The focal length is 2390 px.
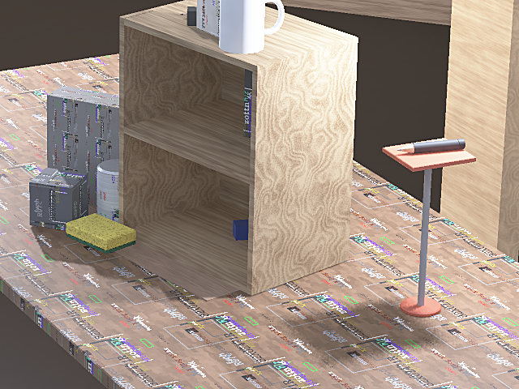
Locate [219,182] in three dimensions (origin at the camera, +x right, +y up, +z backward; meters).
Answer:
(-0.074, 0.022, -4.420)

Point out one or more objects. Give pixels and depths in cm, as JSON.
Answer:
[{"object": "box", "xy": [57, 198], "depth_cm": 428.9}, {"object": "mug", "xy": [245, 25], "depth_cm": 395.2}]

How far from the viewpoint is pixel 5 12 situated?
7727 mm

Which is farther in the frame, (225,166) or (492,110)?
(492,110)

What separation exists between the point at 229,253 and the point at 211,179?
9.60 inches

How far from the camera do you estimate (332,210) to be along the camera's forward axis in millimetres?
4146

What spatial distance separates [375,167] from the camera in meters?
6.514

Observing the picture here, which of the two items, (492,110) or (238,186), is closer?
(238,186)

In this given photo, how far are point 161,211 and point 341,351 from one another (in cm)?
60.0

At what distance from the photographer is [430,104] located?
699.9 centimetres

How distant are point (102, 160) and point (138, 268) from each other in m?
0.301

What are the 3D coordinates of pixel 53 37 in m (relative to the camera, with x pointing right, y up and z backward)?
(-0.646, 0.491, -7.497)

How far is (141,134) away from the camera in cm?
417.6

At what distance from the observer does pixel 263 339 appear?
3909 millimetres

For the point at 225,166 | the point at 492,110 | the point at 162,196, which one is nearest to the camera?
the point at 225,166

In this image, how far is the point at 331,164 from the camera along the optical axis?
411.0cm

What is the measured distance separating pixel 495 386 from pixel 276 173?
54.2 centimetres

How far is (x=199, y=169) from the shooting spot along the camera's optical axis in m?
4.374
